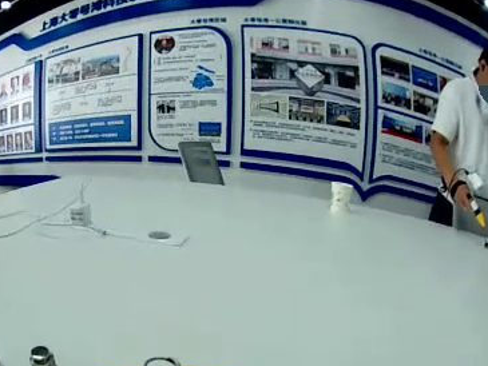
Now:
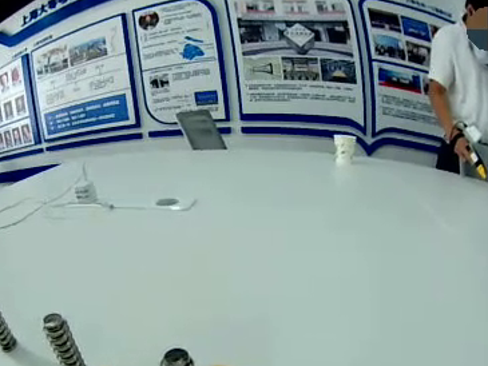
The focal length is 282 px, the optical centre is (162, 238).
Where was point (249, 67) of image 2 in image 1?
[256, 103]
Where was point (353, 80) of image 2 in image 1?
[357, 126]
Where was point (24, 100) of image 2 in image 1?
[31, 106]
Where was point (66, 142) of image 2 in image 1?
[66, 154]
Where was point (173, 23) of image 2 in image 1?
[187, 50]
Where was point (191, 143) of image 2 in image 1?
[189, 174]
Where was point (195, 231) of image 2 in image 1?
[185, 270]
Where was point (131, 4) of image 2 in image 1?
[150, 26]
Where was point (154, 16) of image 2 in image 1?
[170, 41]
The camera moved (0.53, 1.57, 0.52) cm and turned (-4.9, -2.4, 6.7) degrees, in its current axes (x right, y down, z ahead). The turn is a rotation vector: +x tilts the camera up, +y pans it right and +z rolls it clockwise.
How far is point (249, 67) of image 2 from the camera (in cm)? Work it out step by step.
In image 1: (256, 103)
Lens distortion: too large to triangulate
Depth ≈ 169.8 cm
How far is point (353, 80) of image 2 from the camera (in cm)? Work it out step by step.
In image 1: (357, 126)
Lens distortion: too large to triangulate
Depth ≈ 142.0 cm
